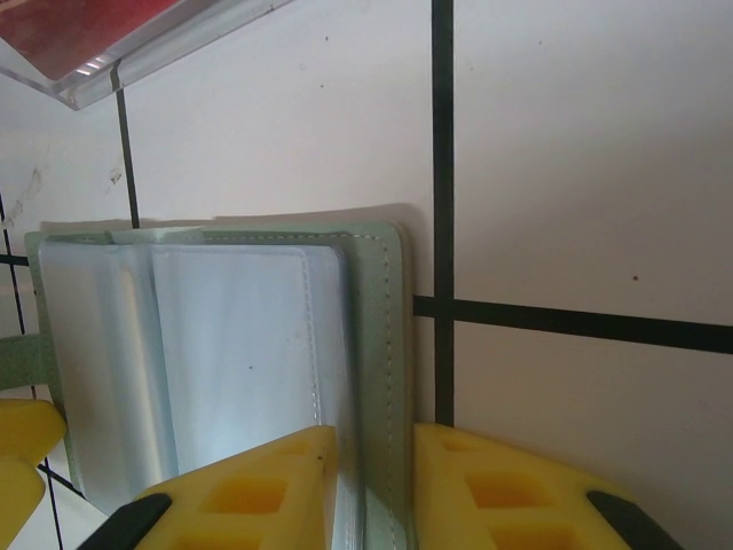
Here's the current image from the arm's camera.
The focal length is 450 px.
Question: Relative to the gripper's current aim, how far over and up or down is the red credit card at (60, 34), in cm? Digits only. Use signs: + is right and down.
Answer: [-7.7, -7.7]

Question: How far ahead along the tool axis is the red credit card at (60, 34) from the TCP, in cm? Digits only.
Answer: 5.7

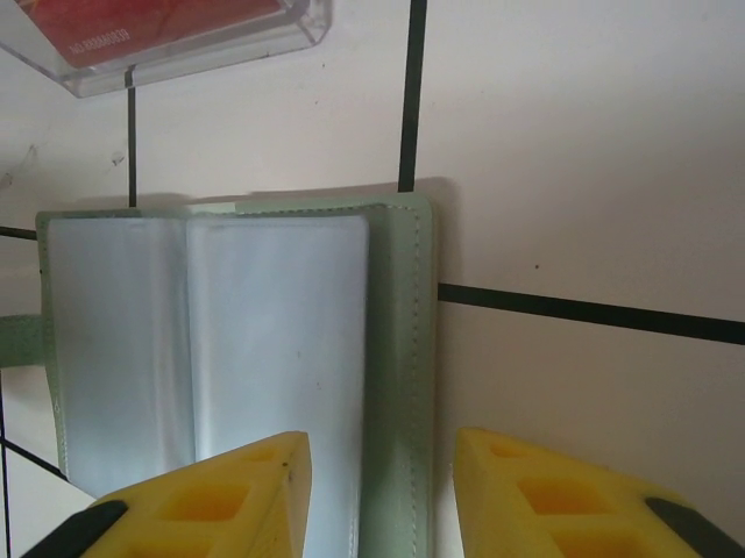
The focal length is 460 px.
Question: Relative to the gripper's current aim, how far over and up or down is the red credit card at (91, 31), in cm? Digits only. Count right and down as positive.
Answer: [-8.1, -7.9]

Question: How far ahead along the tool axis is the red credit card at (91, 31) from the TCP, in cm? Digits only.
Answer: 7.7

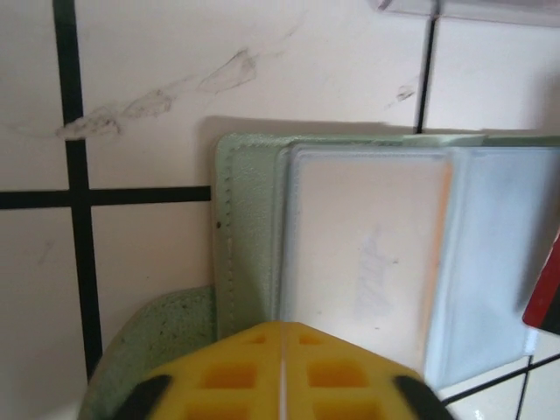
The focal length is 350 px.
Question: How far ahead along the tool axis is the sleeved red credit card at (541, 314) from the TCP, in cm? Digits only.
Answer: 4.3

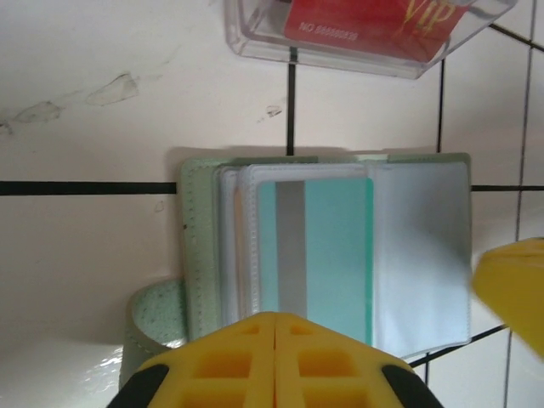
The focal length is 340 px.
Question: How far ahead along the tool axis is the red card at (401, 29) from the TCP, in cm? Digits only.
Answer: 8.7

